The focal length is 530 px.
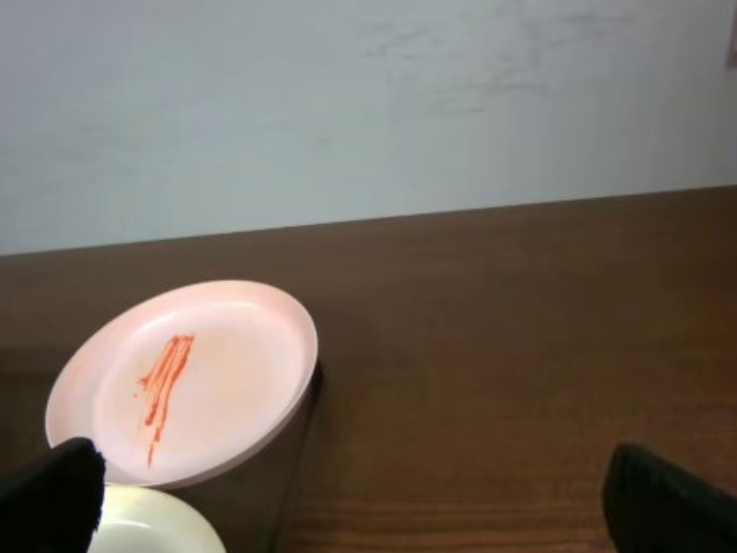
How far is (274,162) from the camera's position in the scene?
1.970ft

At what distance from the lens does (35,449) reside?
1.153 ft

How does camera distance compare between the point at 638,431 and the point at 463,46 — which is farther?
the point at 463,46

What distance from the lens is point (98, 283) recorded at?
0.569 metres

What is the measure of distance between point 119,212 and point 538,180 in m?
0.500

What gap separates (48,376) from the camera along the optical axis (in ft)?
1.389

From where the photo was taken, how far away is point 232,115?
0.576 meters

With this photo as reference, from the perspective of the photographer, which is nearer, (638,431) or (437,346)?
(638,431)

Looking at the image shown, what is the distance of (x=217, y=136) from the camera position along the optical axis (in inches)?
23.16

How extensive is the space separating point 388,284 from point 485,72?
0.804 feet

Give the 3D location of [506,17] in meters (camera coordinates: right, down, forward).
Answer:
(0.135, -0.254, 0.519)

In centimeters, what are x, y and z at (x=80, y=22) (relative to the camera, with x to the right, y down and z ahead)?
(-30.0, -26.5, 53.4)

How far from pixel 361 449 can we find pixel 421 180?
1.180ft

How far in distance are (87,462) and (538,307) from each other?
1.280ft

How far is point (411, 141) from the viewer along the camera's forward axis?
0.583 m

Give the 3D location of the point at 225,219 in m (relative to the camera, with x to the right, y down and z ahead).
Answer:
(-0.174, -0.069, 0.638)

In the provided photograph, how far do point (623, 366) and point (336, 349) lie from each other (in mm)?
203

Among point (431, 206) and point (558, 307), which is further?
point (431, 206)

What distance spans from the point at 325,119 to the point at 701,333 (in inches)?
15.87

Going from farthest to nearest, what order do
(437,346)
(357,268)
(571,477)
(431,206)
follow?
(431,206) > (357,268) > (437,346) > (571,477)

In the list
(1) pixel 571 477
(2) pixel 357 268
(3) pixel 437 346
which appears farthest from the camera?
(2) pixel 357 268

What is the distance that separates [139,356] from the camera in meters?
0.401

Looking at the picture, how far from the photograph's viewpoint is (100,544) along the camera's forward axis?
280 mm
